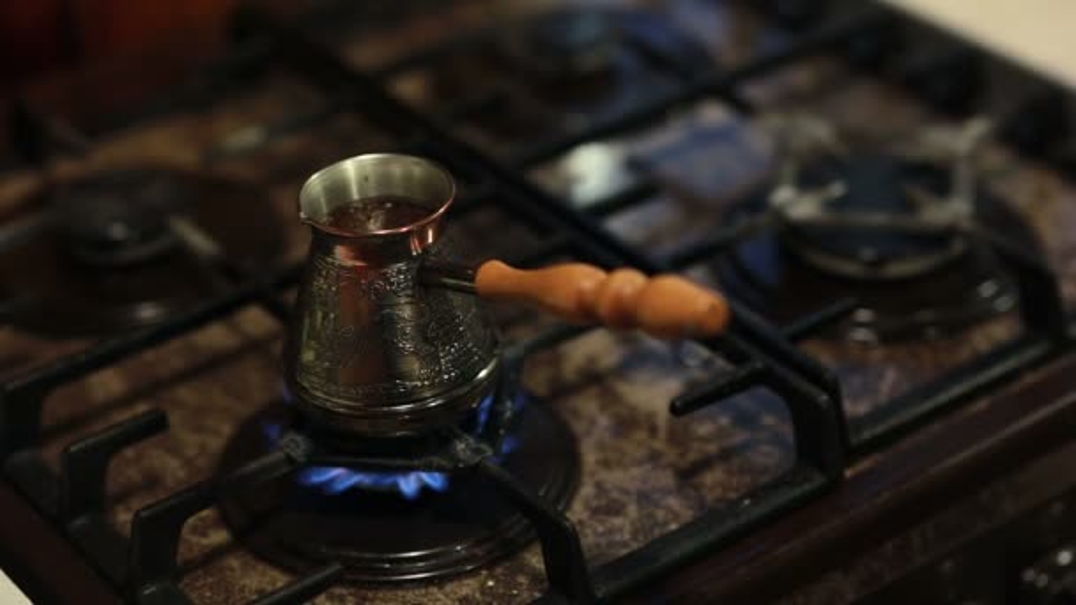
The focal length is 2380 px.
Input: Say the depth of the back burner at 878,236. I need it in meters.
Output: 1.212m
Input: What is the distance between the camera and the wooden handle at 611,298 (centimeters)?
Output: 92.7cm
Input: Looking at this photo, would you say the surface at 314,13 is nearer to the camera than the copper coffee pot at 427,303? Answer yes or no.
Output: no
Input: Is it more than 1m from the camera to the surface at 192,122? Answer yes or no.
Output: yes
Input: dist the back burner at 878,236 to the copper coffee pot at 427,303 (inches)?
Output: 11.8in
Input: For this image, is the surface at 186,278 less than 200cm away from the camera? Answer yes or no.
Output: yes
